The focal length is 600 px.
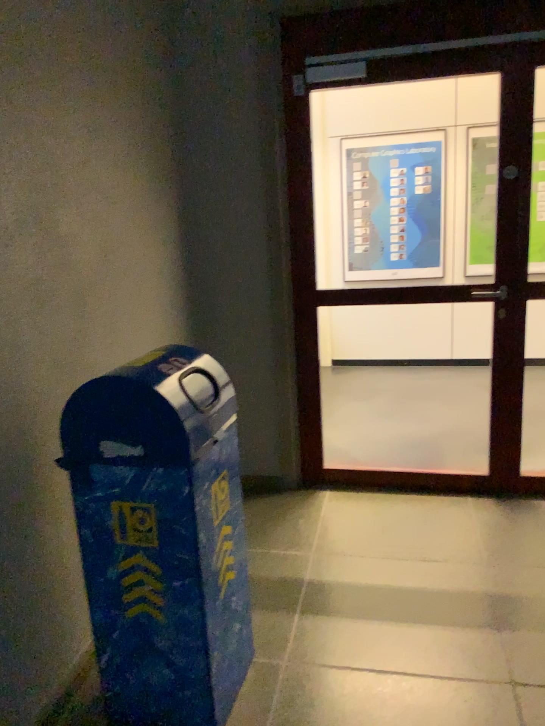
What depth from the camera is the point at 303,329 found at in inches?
123

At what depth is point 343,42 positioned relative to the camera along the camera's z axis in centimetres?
281

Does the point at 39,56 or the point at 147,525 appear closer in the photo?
the point at 147,525

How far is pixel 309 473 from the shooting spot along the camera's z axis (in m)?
3.33

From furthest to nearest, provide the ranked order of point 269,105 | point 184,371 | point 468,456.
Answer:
point 468,456 → point 269,105 → point 184,371

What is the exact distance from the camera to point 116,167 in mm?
2348

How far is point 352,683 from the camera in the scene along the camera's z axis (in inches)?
75.4

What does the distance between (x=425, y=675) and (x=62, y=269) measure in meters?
1.76

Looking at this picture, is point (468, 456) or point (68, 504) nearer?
point (68, 504)

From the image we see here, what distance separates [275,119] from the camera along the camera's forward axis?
2.93 metres

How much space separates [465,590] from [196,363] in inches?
57.7

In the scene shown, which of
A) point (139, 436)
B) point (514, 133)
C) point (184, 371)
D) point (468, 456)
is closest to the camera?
point (139, 436)

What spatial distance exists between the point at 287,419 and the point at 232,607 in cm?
141

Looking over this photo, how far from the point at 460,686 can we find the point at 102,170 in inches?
84.3

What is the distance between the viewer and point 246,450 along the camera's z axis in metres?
3.33

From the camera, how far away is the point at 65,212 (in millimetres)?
1982

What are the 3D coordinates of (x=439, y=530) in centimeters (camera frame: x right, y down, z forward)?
(79, 82, 282)

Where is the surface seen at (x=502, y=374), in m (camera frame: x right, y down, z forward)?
(1.12, 0.09, 2.92)

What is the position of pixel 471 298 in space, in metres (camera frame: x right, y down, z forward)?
(1.00, -0.29, 3.00)

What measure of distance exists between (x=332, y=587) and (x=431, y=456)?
1.53 metres

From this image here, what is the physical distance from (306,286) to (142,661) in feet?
6.37

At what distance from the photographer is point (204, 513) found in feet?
5.48

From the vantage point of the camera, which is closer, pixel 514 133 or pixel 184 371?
pixel 184 371
